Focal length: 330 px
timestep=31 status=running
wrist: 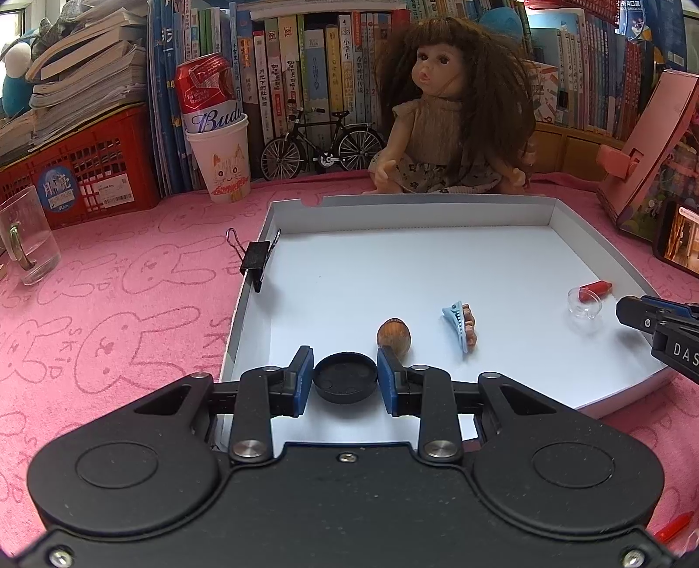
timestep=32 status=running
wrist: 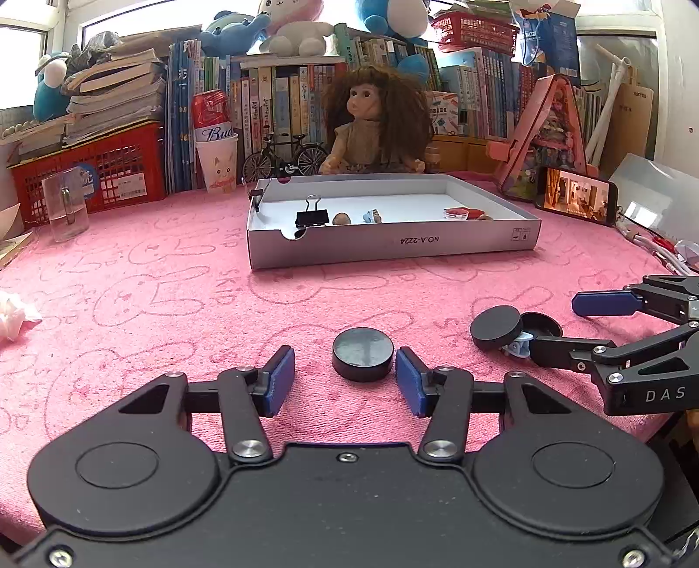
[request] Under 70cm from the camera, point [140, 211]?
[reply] yes
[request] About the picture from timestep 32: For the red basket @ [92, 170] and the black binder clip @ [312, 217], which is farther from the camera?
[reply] The red basket is the farther one.
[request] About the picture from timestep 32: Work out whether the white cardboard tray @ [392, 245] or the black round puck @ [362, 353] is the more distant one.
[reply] The more distant is the white cardboard tray.
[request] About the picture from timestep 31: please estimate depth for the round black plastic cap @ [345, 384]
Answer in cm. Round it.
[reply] Its depth is about 16cm.
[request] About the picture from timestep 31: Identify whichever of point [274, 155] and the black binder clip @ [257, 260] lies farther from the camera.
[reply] Point [274, 155], I'd say.
